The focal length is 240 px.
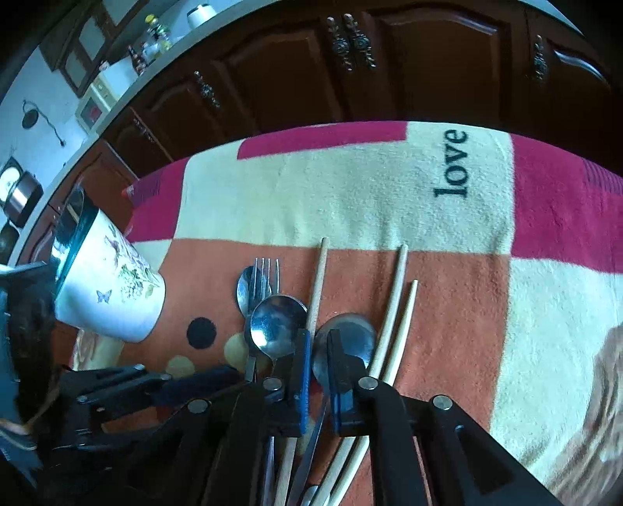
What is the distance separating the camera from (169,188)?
26.8 centimetres

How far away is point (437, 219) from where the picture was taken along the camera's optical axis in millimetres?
145

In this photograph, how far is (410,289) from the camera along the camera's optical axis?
143 millimetres

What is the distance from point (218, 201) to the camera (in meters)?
0.228

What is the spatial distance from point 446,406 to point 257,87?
69.9cm

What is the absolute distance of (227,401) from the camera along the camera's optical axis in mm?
70

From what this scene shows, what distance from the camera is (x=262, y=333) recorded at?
149 mm

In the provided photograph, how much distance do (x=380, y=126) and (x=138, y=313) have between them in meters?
0.270

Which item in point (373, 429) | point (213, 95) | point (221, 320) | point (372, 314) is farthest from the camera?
point (213, 95)

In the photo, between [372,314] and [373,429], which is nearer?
[373,429]

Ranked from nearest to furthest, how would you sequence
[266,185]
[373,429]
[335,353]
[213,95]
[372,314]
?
[373,429], [335,353], [372,314], [266,185], [213,95]

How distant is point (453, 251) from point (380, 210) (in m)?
0.060

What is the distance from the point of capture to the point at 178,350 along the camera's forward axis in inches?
7.15

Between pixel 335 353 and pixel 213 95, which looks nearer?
pixel 335 353

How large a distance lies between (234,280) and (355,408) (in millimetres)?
154

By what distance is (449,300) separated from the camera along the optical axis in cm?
13.2

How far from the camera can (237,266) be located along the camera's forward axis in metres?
0.202

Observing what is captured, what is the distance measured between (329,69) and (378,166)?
1.481 feet

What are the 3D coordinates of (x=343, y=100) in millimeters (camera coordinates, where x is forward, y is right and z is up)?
(462, 72, 424)

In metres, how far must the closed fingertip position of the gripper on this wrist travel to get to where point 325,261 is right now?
0.065

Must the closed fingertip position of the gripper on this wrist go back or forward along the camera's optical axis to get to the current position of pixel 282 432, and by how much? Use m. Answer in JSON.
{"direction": "back", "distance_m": 0.063}

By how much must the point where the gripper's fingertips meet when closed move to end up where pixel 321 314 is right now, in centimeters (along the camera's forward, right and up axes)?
(2.9, 0.4, 1.1)

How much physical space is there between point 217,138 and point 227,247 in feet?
2.183

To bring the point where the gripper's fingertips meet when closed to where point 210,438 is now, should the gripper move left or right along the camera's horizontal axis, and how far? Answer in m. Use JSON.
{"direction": "left", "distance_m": 0.033}

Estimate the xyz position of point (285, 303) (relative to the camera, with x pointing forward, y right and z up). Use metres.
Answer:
(0.151, -0.018, -0.017)

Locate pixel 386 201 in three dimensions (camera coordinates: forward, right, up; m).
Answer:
(0.160, 0.052, 0.054)

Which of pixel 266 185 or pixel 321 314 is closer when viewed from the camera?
pixel 321 314
